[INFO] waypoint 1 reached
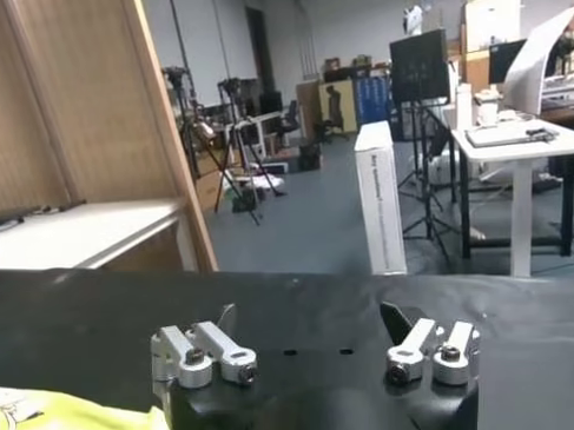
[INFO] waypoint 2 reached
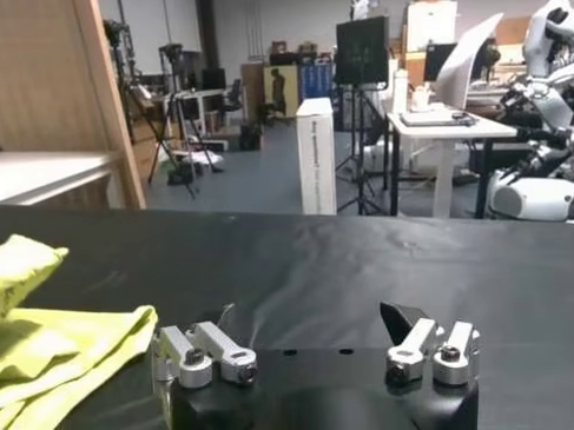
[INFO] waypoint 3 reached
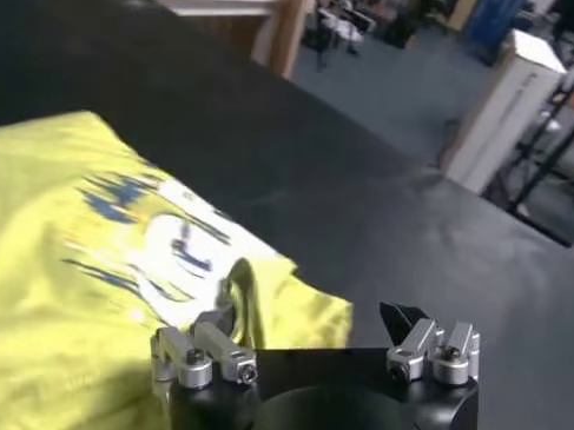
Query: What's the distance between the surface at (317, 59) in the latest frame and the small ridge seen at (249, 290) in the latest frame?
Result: Around 355 centimetres.
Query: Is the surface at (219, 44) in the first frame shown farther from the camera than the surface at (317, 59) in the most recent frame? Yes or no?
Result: Yes.
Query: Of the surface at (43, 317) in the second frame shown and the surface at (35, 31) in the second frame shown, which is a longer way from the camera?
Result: The surface at (35, 31) in the second frame shown.
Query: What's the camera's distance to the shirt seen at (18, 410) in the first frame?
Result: Around 44 centimetres.
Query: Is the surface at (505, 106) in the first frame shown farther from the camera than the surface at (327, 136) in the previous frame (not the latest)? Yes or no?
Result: Yes.
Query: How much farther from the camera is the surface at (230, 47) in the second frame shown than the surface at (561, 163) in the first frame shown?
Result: 330 centimetres.
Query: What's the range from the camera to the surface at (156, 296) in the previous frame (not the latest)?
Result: Around 44 centimetres.
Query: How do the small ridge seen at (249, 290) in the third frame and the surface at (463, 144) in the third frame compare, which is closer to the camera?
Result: The small ridge seen at (249, 290) in the third frame.
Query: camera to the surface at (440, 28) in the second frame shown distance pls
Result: Around 667 centimetres.
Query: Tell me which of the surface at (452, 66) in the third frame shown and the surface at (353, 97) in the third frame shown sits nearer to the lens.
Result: The surface at (353, 97) in the third frame shown.
